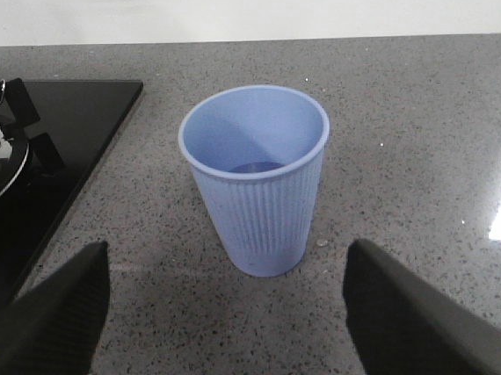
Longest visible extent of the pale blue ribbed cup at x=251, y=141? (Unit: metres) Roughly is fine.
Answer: 0.11 metres
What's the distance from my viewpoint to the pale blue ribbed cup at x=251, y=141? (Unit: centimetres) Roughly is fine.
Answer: 28 centimetres
